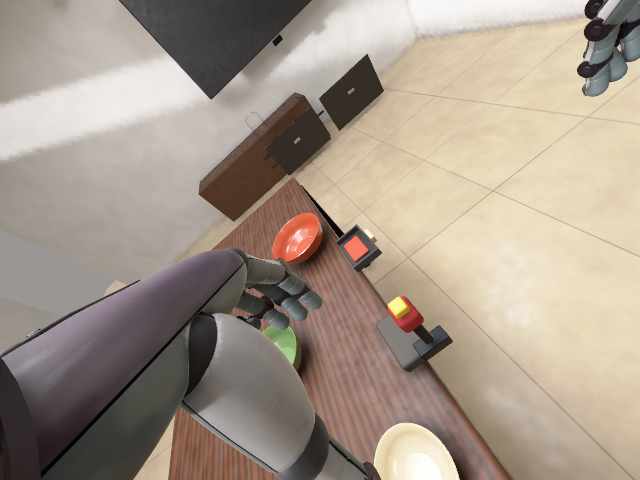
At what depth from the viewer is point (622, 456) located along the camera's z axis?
73.6cm

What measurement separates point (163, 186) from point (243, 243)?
2712 mm

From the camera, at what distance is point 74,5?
219.6cm

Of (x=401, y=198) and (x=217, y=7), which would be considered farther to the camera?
(x=217, y=7)

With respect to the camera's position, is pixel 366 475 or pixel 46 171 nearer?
pixel 366 475

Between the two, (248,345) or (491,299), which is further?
(491,299)

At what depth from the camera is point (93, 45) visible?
2.357 m

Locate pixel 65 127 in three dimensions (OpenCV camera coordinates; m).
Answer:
(-2.583, -1.142, 2.594)

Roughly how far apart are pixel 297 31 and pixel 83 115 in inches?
94.03

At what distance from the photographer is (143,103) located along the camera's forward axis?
8.839ft

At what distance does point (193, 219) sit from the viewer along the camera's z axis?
3531 mm

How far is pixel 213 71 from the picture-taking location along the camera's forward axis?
8.286 feet

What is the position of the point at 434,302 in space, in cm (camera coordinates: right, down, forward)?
(57.5, 31.4, 128.4)

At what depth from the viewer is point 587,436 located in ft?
2.591

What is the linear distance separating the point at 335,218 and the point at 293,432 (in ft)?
6.809

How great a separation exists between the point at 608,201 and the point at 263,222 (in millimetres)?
1497

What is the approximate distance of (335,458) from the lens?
9.6cm

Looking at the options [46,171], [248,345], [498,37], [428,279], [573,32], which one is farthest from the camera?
[46,171]

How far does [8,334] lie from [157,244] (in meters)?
2.142

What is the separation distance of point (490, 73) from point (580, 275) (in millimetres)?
1831

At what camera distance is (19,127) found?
8.154 ft

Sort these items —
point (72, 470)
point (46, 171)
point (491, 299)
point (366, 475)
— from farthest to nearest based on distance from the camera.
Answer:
point (46, 171), point (491, 299), point (366, 475), point (72, 470)

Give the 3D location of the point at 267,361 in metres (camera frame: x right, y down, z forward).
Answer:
(-0.016, 0.038, 0.080)
